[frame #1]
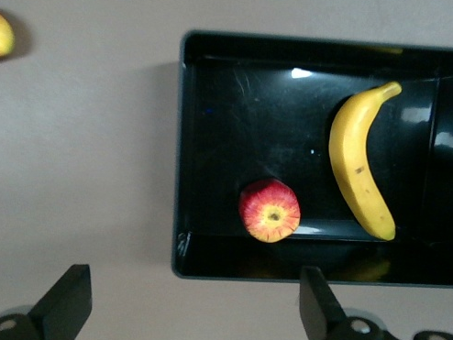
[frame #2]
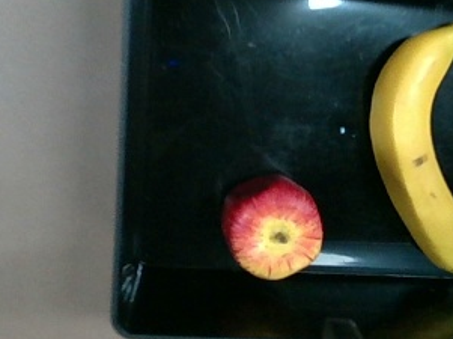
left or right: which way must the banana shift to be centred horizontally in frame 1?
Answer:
left
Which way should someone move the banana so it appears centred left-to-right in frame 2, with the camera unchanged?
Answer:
left
